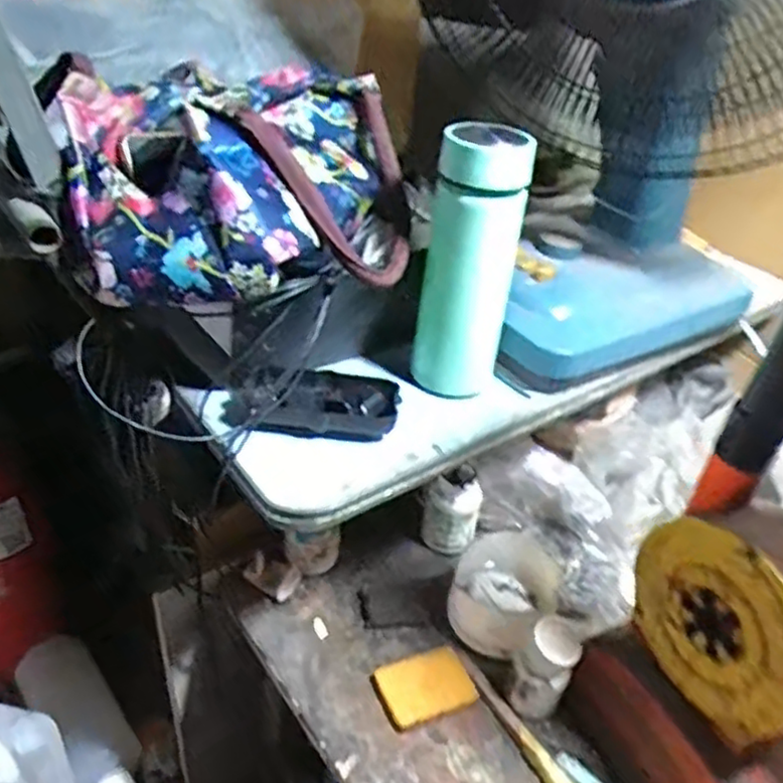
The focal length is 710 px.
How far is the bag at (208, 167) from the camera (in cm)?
49.4
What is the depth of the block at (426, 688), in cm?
56.3
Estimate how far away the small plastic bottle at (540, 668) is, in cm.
54.2
